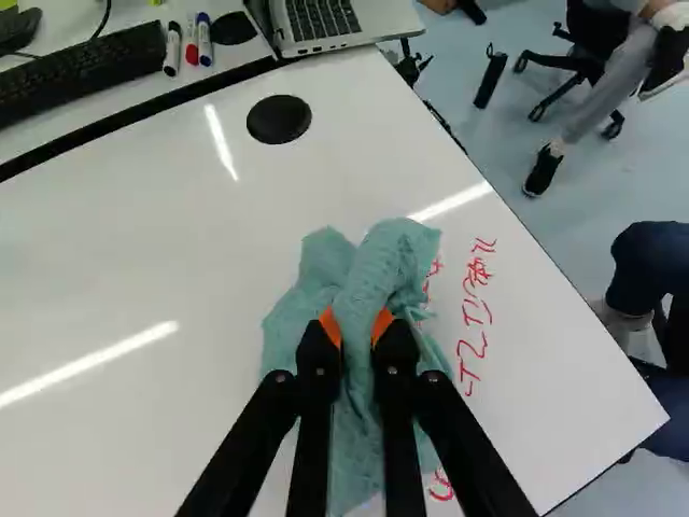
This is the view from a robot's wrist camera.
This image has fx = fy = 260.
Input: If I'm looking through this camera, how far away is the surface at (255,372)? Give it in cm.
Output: Approximately 24.6 centimetres
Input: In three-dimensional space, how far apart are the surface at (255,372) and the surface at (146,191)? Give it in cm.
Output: Approximately 26.5 centimetres
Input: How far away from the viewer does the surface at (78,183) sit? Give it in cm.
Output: Approximately 32.3 centimetres
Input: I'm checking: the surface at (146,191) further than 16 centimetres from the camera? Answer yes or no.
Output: Yes
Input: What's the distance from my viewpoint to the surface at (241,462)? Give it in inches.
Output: Approximately 3.5 inches
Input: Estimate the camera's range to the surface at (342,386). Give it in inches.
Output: Approximately 5.0 inches
